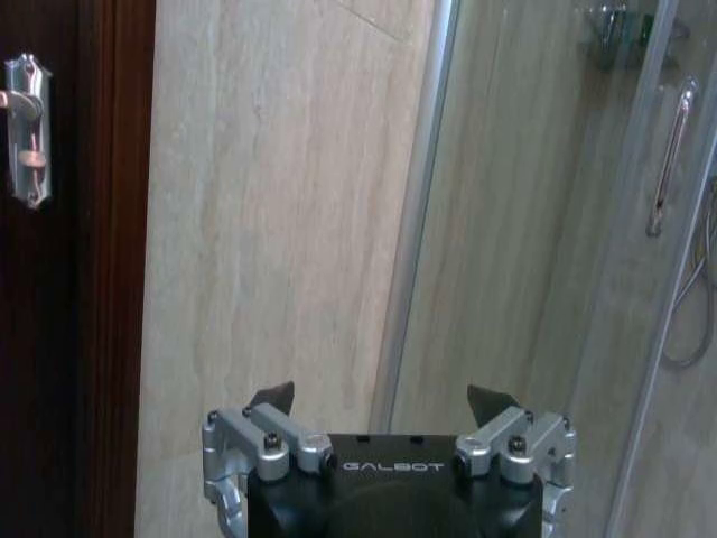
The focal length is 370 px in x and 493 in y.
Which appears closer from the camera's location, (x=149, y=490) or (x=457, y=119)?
(x=149, y=490)

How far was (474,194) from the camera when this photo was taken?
28.05 inches

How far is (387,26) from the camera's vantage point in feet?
2.257

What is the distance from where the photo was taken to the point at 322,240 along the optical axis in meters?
0.687

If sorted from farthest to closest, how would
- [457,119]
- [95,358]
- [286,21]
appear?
[457,119]
[286,21]
[95,358]

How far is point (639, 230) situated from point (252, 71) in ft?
1.965

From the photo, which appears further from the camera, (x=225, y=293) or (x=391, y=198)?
(x=391, y=198)

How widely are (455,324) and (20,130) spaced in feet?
2.373

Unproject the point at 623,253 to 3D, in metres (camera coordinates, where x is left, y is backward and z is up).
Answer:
(-0.382, -0.534, 0.022)

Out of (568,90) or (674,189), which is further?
(568,90)

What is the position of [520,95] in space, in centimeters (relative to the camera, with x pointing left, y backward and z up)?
(-28.1, -65.3, 24.0)

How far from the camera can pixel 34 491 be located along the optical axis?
22.76 inches

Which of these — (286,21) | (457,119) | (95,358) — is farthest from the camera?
(457,119)

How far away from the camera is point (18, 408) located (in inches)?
21.54

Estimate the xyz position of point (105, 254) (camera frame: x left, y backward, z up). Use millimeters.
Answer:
(340, -476, 18)

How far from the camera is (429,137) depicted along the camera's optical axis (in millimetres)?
770

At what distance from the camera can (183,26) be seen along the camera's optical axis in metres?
0.491

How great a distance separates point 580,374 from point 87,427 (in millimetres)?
730

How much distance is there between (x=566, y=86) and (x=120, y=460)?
82.2 cm

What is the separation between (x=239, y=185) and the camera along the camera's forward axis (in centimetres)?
57.7

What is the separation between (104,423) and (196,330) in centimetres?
15.1

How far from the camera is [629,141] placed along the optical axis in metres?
0.527

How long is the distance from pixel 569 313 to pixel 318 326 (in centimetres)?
44.2
